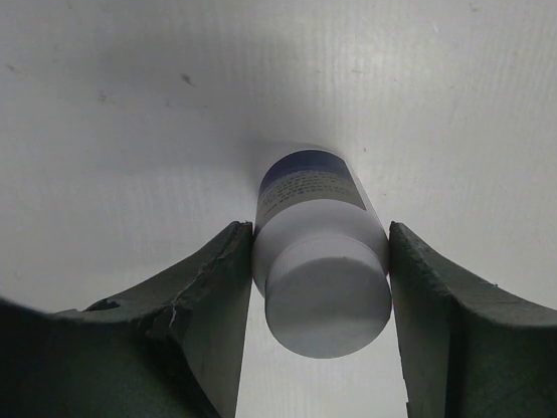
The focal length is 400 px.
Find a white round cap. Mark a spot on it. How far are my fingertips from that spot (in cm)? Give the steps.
Where the fingertips would meet: pixel (322, 229), depth ~ 14.9 cm
White round cap: pixel (327, 285), depth ~ 11.1 cm
Forward = object depth - fingertip depth = 11.1 - 14.9 = -3.8 cm
Right of the fingertips ~ 0.1 cm
Down from the fingertips ~ 1.1 cm
Total distance = sqrt(forward**2 + right**2 + down**2) = sqrt((-3.8)**2 + 0.1**2 + 1.1**2) = 4.0 cm
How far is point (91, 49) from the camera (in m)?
0.16
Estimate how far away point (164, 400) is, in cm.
7.0
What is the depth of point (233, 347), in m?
0.11
